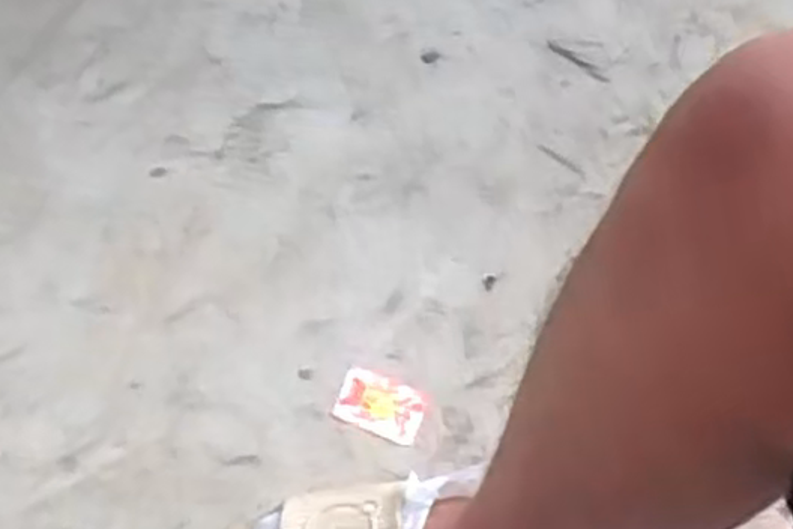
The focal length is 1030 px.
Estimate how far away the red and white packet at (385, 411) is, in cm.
82.4
